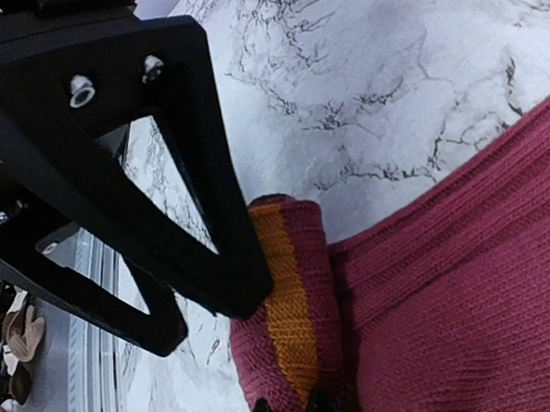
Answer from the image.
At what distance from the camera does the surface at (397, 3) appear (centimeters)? 14.3
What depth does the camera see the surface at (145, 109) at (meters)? 0.097
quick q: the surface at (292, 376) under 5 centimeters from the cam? nope
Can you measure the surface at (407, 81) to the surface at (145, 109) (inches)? 3.5
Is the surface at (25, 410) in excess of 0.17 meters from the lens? yep
